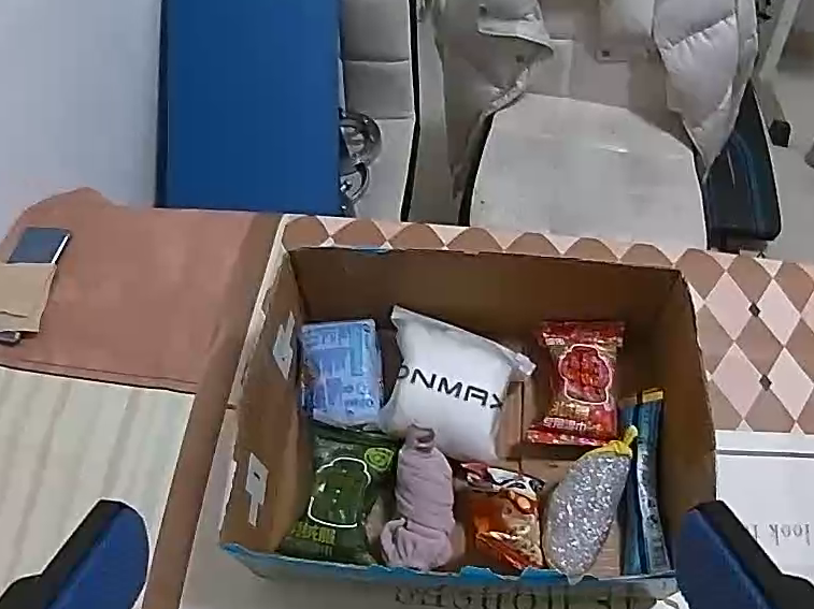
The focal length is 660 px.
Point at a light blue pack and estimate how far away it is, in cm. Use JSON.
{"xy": [341, 372], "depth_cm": 54.9}
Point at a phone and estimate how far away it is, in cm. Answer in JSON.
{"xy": [40, 246], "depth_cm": 69.6}
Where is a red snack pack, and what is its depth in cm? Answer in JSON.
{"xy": [577, 382], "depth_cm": 54.2}
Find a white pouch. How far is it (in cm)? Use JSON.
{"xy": [446, 402], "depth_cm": 52.1}
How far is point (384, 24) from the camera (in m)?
1.092
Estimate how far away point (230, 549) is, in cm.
40.7
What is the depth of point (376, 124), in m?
1.224
